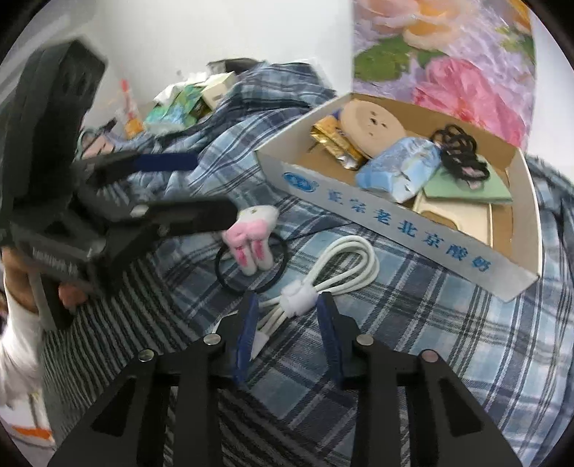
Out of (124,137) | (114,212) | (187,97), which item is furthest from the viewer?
(124,137)

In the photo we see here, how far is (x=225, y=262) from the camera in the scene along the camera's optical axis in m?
0.17

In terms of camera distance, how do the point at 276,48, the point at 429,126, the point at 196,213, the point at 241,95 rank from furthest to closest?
the point at 276,48
the point at 241,95
the point at 429,126
the point at 196,213

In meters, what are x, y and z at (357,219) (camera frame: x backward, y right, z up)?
(-0.160, 0.052, 0.010)

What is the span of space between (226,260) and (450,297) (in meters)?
0.17

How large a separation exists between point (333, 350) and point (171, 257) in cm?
14.2

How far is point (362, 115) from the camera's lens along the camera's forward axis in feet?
0.62

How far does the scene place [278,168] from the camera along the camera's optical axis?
18.1 centimetres

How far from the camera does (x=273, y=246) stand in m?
0.17

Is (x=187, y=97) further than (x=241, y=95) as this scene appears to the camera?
Yes

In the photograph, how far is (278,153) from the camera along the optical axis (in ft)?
0.68

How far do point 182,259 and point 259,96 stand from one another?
307 mm

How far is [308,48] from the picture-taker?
357 mm

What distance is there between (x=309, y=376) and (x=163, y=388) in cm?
7.8

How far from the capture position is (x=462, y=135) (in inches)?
5.25

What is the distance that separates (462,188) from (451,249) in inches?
2.82

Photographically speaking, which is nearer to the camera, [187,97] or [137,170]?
[137,170]

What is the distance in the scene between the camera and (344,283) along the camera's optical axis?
13.7 cm

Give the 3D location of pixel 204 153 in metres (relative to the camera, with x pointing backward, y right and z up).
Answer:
(-0.289, -0.117, 0.114)

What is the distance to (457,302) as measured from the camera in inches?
4.27

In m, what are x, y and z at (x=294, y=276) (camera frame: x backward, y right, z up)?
(-0.149, 0.005, -0.029)

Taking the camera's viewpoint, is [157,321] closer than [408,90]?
Yes

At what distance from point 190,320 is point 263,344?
0.06 metres
